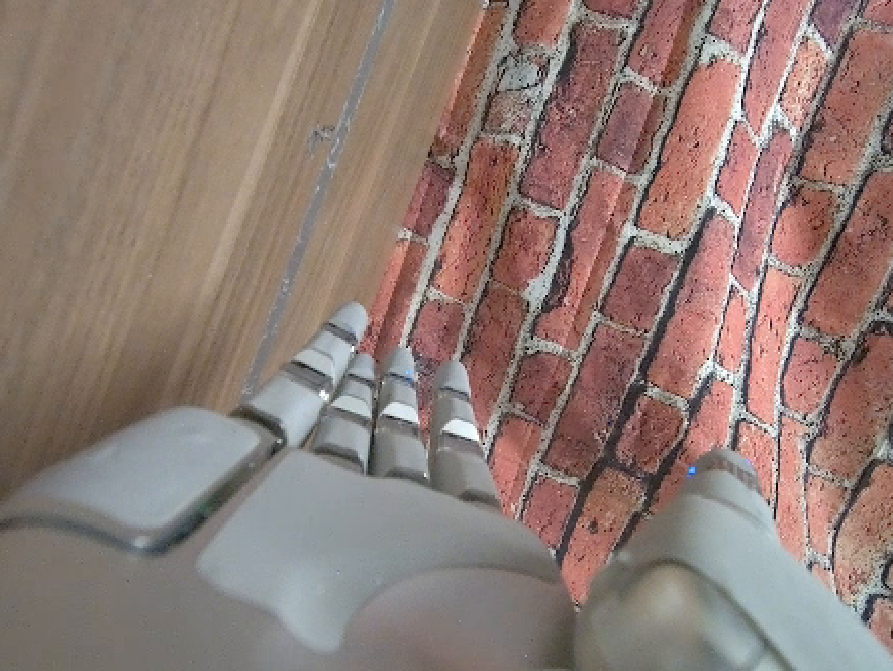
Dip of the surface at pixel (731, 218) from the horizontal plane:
61°
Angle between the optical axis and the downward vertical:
88°
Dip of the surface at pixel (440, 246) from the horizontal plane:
85°
